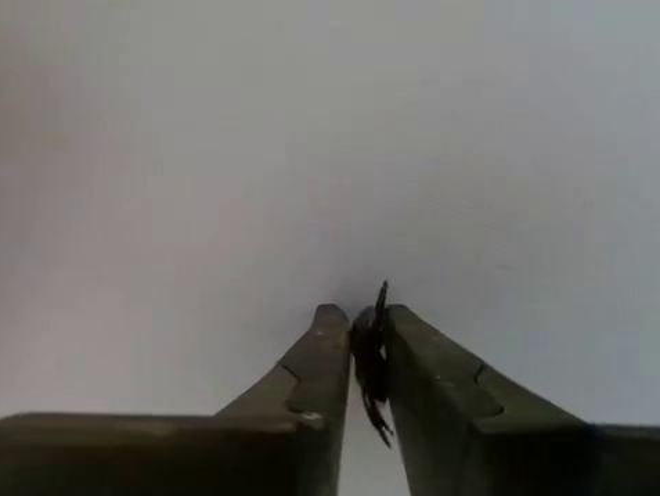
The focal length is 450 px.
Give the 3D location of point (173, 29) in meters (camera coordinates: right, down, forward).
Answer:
(-0.038, -0.052, 0.106)

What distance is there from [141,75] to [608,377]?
0.132m

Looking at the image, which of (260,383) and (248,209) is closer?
(260,383)

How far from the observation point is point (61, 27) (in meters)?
0.108

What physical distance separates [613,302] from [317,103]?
0.270 feet

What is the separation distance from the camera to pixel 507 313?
0.347 ft

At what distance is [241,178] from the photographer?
0.107 m

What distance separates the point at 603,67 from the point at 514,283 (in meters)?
0.052

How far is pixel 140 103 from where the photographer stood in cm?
10.8

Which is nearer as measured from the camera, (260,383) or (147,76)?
(260,383)

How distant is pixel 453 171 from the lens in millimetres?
104

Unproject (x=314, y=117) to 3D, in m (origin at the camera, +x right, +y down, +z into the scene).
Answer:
(-0.004, -0.031, 0.105)

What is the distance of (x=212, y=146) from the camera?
10.7cm

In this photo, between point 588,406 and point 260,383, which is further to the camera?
point 588,406

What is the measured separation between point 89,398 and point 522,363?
0.357ft

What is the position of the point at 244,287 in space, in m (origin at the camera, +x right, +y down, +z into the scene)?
(-0.021, 0.010, 0.109)

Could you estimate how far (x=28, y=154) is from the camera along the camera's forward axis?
11.0cm

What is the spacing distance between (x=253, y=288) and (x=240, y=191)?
0.078 feet

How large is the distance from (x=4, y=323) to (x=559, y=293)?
139mm

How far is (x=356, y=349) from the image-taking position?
0.342 ft

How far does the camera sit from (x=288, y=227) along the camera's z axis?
4.23 inches
